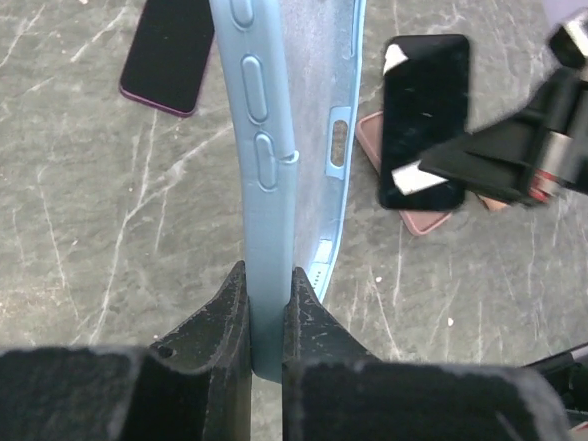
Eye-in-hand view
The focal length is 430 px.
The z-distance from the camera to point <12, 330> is 30.7 centimetres.
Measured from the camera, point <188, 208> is 39.0 centimetres away.
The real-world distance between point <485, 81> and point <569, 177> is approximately 40.9 centimetres.
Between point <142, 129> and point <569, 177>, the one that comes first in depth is point <569, 177>.
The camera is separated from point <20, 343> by 30.7 centimetres.
